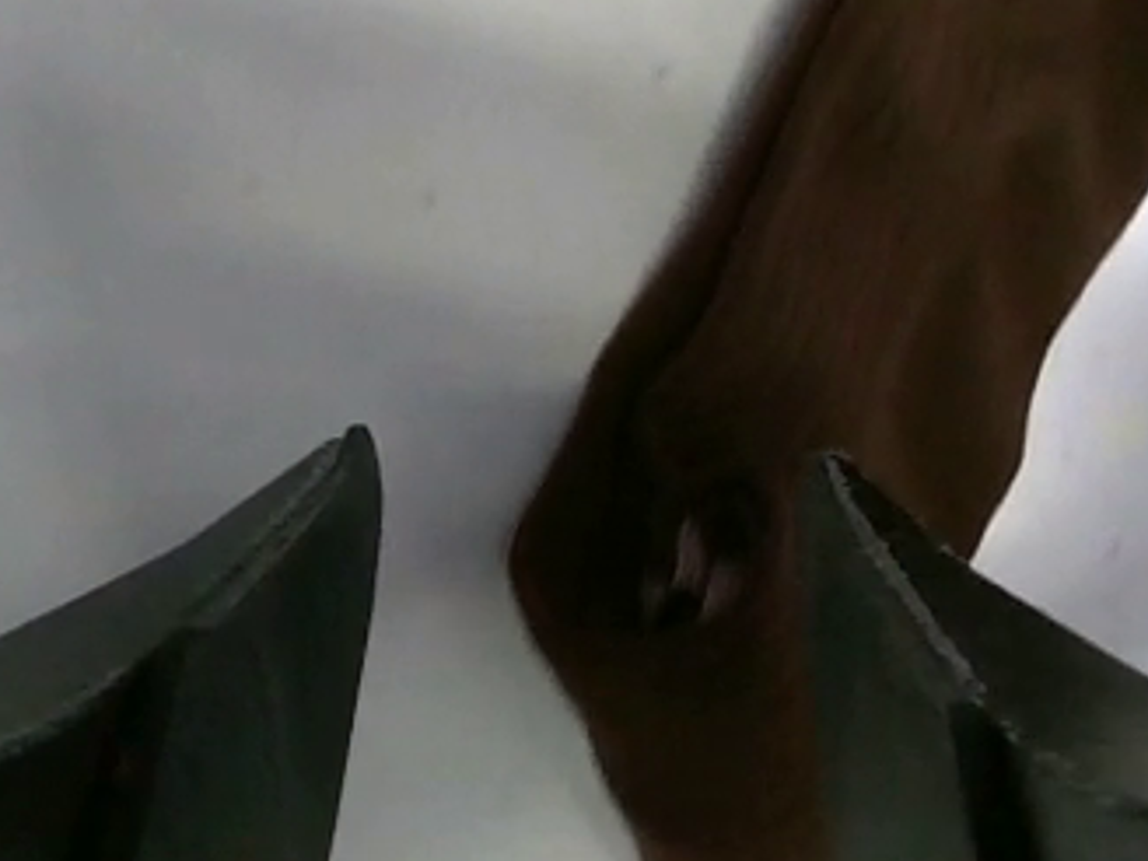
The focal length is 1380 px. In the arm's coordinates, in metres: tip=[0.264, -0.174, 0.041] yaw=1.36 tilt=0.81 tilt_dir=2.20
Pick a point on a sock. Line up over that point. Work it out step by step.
Sock: pixel (999, 134)
Spot straight below the gripper: (447, 383)
Offset right in the picture ~ 0.090 m
Offset up in the picture ~ 0.024 m
Picture right, in the arm's axes = (cos(yaw), sin(yaw)) = (cos(1.36), sin(1.36)) = (0.209, 0.978)
Picture up, in the arm's axes = (-sin(yaw), cos(yaw)) = (-0.978, 0.209)
Move = offset right * picture right + offset up * picture up = 0.090 * (0.209, 0.978) + 0.024 * (-0.978, 0.209) = (-0.005, 0.093) m
Goal = tip + move = (0.264, -0.174) + (-0.005, 0.093) = (0.259, -0.081) m
Length of the move = sqrt((-0.005)**2 + 0.093**2) = 0.093 m
Lined up before the move (within 0.02 m)? 0.093 >= 0.02, so no
